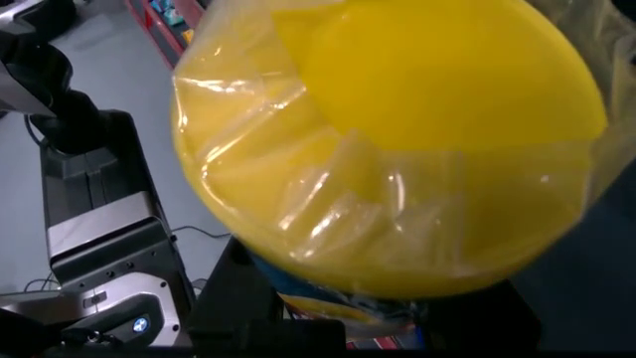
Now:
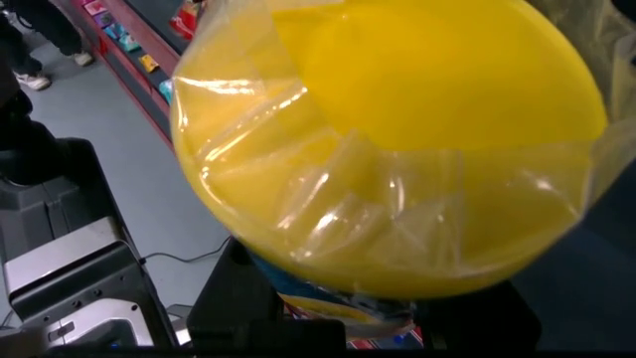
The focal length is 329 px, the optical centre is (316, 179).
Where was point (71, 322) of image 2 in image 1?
[104, 292]
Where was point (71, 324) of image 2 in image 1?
[103, 294]
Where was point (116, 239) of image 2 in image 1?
[150, 214]
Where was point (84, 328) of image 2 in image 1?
[116, 299]
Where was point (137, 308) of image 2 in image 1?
[166, 285]
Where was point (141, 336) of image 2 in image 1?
[168, 313]
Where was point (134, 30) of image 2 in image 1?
[180, 4]
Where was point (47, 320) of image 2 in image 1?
[82, 287]
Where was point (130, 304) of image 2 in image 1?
[159, 281]
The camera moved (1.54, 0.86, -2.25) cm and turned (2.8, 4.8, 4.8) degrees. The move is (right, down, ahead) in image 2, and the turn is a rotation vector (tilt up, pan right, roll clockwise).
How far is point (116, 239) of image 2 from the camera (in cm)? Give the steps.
Same point in image 1: (150, 214)
Lens distortion: small
Without the rotation = (150, 214) rotated by (-2.8, -4.8, -4.8) degrees = (117, 248)
Disparity in y = 248 − 239 = 9 px, too small to triangulate
Depth ≈ 43.8 cm
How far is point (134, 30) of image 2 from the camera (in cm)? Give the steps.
Same point in image 1: (180, 4)
Lens distortion: small
Without the rotation = (180, 4) rotated by (-2.8, -4.8, -4.8) degrees = (136, 31)
Disparity in x = 136 − 134 = 2 px, too small to triangulate
Depth ≈ 56.4 cm
